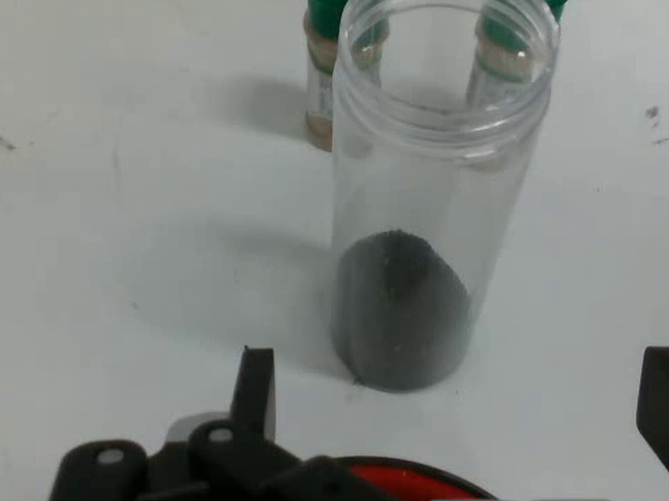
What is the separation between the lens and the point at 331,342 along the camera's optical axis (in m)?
0.38

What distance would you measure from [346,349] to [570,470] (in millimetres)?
106

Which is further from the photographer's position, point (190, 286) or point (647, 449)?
point (190, 286)

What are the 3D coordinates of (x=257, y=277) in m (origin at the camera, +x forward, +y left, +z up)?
(0.399, 0.037, -0.013)

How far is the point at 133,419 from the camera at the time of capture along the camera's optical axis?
0.36m

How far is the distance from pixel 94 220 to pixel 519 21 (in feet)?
0.81

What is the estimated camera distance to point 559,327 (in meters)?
0.39

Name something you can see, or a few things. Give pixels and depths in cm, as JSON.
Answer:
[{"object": "red bowl", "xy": [418, 481], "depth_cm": 28.5}, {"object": "jar", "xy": [445, 184], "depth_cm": 25.0}]

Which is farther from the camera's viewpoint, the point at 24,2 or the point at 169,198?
the point at 24,2

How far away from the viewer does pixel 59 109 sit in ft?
1.49

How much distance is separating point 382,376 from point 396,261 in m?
0.09

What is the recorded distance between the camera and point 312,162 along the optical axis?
439mm

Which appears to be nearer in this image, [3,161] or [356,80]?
[356,80]

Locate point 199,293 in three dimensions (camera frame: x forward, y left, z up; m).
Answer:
(0.393, 0.064, -0.020)

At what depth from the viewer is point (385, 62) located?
24.7 cm

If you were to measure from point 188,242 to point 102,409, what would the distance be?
0.09 m

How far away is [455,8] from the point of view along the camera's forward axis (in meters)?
0.25

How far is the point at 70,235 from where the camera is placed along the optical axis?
0.41m
